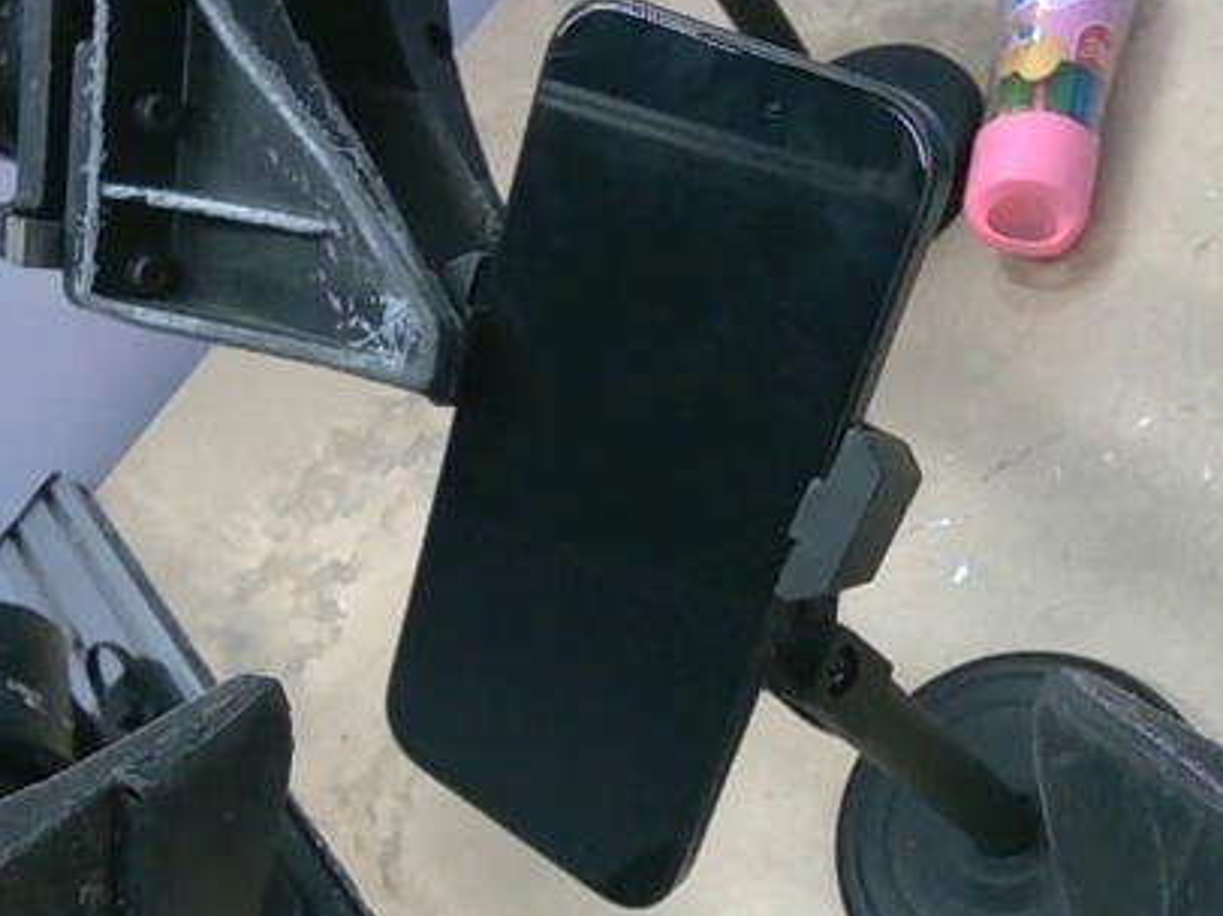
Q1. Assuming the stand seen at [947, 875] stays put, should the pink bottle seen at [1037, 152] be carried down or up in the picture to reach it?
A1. down

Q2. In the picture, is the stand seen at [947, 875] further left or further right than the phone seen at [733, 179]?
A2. right

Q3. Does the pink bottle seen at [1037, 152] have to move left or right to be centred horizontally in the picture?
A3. left

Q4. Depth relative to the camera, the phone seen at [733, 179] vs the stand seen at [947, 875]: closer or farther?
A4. closer

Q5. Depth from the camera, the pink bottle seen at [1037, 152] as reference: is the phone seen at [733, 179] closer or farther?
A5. closer

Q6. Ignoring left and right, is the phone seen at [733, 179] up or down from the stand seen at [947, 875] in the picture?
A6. up

